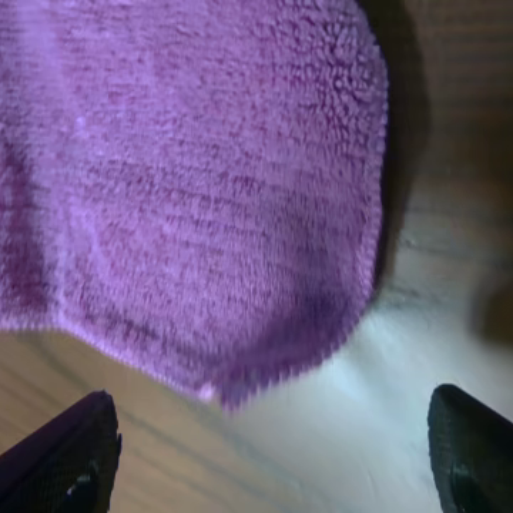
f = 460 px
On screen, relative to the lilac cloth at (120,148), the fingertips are lower.
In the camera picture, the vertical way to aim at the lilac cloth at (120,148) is up.
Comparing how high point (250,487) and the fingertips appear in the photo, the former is lower.
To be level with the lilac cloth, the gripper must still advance 7.4cm.
